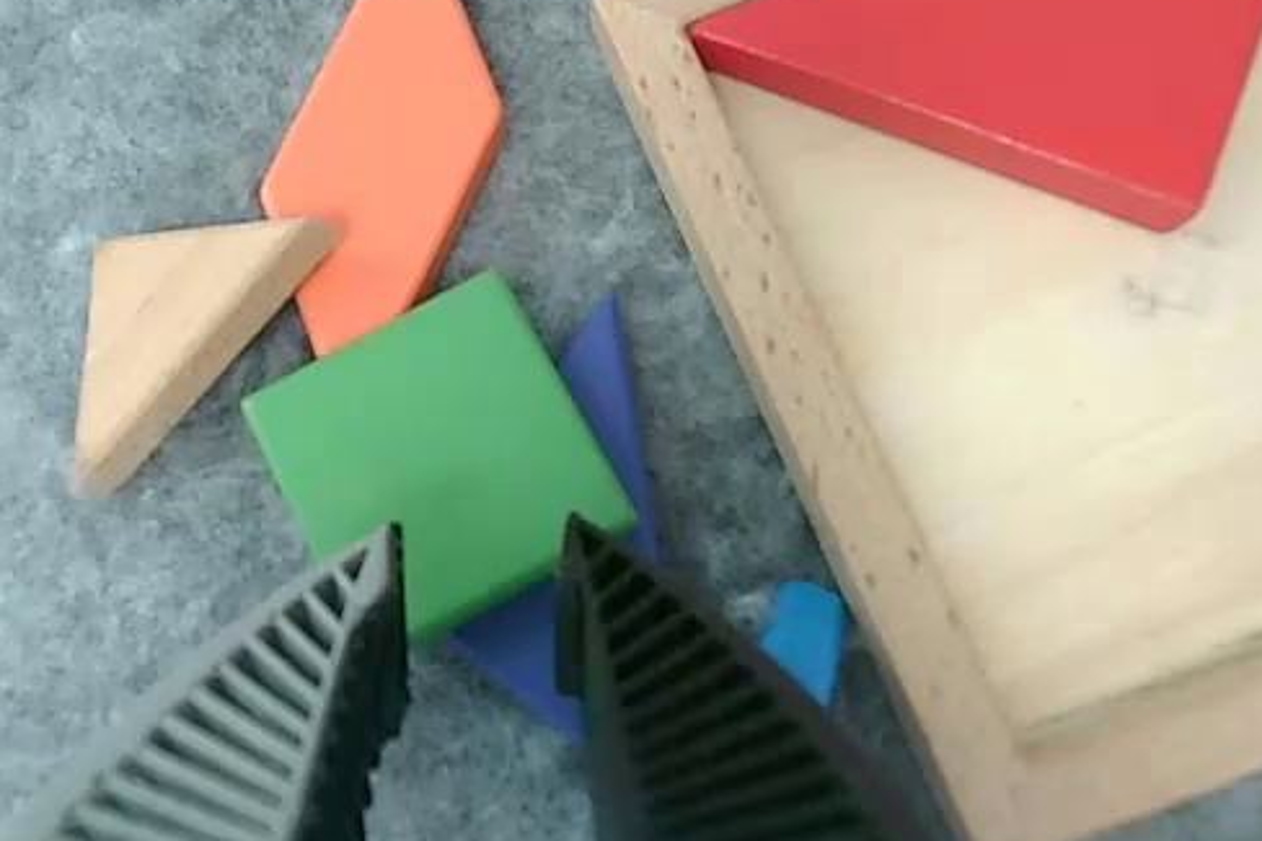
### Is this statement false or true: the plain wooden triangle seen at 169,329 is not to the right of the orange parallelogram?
True.

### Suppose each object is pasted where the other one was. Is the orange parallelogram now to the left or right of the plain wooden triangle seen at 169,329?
Left.

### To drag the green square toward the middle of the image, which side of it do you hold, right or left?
Right.

